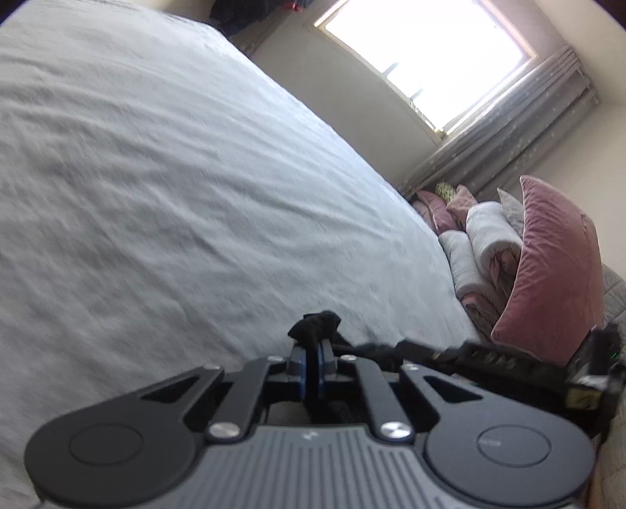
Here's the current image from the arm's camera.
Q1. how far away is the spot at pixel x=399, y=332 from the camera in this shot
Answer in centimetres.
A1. 33.9 cm

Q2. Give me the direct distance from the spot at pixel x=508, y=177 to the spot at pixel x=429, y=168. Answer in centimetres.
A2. 73.2 cm

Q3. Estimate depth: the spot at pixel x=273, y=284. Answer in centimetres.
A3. 22.4 cm

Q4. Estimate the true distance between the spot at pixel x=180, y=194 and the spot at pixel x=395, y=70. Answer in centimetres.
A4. 236.9 cm

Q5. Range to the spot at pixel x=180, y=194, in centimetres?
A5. 21.0 cm

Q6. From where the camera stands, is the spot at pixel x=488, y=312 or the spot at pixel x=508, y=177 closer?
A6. the spot at pixel x=488, y=312

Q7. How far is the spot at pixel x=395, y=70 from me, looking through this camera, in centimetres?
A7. 181.8 cm

